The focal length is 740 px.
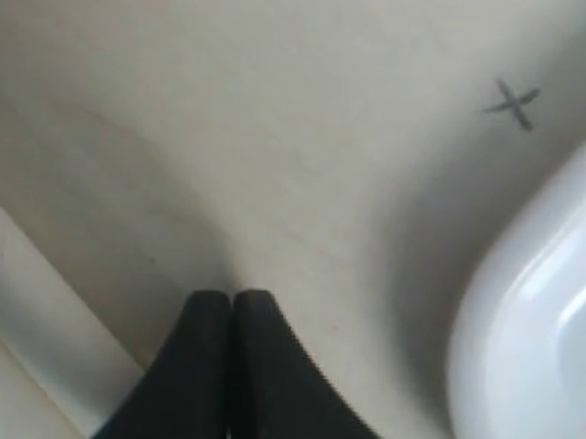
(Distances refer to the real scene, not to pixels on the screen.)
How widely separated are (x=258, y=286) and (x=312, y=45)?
0.04 m

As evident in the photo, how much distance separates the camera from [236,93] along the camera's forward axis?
0.419 feet

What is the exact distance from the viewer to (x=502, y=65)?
0.12m

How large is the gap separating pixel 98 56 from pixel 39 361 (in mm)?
54

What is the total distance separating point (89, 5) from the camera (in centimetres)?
12.8

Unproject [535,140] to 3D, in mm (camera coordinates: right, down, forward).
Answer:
(40, -13, 126)

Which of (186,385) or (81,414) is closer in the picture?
(186,385)

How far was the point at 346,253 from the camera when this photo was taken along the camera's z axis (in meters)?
0.13

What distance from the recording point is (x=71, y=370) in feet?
0.41

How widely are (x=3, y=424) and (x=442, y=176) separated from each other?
0.09 m

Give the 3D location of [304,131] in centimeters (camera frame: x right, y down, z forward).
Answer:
(0.2, -1.5, 12.8)

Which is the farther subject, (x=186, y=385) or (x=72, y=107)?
(x=72, y=107)

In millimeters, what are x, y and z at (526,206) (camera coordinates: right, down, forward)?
(37, -2, 123)

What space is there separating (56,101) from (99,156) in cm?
1.3

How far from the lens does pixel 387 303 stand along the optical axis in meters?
0.13

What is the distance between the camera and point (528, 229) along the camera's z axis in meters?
0.12

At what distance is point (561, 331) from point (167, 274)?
65mm

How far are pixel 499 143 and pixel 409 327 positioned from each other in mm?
34

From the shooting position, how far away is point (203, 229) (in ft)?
0.43

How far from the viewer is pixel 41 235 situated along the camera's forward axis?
0.431ft
